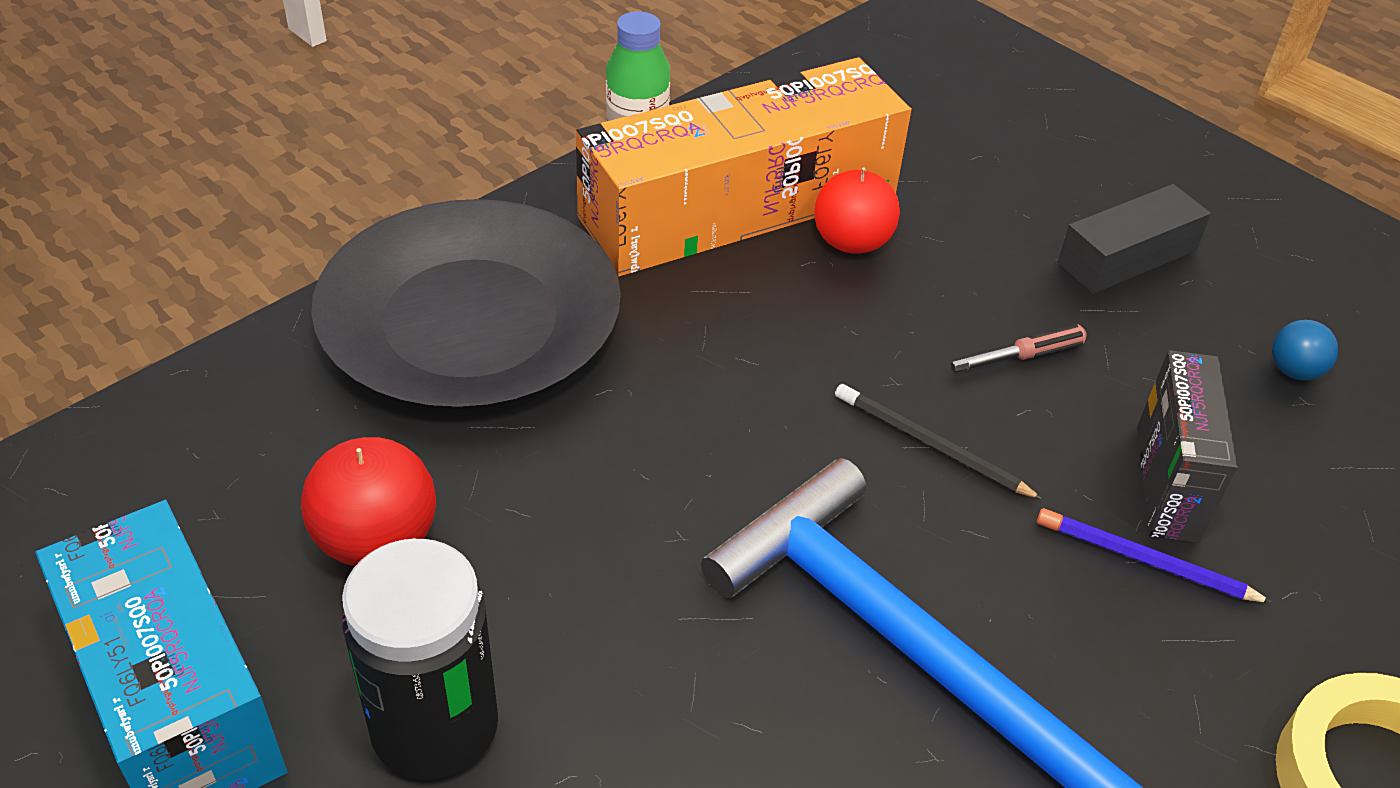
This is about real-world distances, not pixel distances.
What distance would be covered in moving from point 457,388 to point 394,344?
65 millimetres

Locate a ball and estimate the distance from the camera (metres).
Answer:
[1305,350], 0.890 metres

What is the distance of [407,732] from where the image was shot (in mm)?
652

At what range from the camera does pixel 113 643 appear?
0.65 meters

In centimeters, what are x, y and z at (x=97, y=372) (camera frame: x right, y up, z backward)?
(-86.9, 3.1, -199.0)

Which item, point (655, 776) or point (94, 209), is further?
point (94, 209)

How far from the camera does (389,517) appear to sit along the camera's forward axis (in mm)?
738

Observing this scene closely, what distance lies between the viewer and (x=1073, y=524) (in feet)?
2.66

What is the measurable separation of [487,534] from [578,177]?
29.2 cm

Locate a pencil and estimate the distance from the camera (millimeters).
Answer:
(934, 441), 854 millimeters

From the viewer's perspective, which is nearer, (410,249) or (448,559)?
(448,559)

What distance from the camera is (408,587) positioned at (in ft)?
2.05

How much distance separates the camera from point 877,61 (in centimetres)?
115.9

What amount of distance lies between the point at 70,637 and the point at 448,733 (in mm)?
184

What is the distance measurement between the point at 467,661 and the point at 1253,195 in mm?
731

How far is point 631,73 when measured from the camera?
972 mm

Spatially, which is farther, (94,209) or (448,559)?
(94,209)

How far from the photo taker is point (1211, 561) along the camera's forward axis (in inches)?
31.86

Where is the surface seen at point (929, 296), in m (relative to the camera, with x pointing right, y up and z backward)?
(0.159, 0.068, -0.958)
